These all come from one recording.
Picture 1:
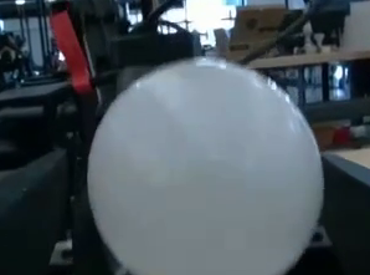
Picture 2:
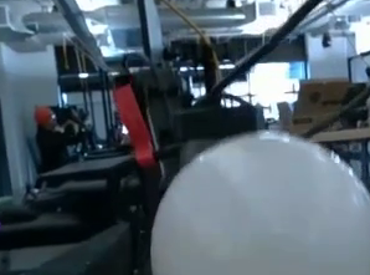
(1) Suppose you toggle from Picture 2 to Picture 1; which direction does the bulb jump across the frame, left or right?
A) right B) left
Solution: B)
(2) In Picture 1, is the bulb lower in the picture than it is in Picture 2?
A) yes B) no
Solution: B)
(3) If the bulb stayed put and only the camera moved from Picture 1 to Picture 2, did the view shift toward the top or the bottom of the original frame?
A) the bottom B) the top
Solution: B)
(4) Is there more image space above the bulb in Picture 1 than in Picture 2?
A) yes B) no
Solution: B)
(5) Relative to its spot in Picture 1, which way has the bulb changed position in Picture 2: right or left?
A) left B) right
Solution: B)
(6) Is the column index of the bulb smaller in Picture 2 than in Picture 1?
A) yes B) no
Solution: B)
